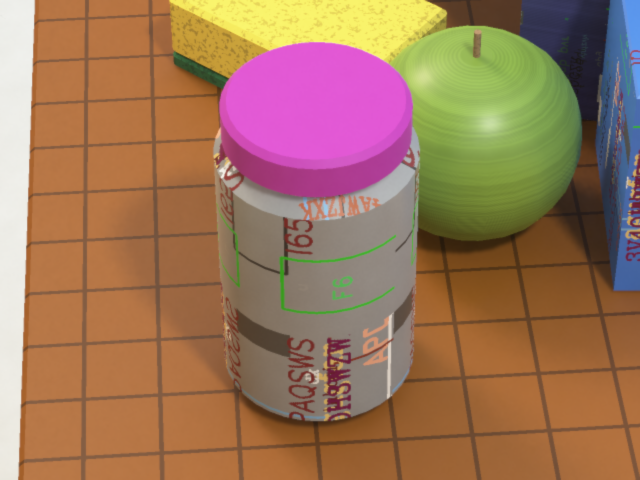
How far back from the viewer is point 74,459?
0.715 metres

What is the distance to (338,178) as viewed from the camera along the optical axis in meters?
0.648

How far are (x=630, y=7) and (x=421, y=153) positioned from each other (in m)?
0.084

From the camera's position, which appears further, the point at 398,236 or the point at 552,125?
the point at 552,125

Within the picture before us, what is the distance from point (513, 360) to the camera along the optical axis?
2.441 ft

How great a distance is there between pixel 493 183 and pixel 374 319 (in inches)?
3.01

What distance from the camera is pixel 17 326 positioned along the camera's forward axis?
6.592 ft

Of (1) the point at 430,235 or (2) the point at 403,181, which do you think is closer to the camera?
(2) the point at 403,181

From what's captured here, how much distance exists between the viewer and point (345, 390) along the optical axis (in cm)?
70.9

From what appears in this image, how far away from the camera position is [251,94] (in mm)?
666

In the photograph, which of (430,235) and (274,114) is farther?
(430,235)

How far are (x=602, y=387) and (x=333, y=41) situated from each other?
0.168 m

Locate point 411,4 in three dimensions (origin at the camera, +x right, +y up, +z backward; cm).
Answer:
(3.4, 8.7, -82.7)

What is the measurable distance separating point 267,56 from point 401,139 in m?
0.052

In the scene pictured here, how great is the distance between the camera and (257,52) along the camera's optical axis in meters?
0.817

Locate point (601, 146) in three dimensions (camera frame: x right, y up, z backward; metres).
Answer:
(0.101, 0.033, -0.800)

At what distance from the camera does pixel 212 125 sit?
0.830 metres

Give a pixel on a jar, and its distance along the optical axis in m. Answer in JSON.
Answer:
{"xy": [317, 229], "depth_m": 0.658}
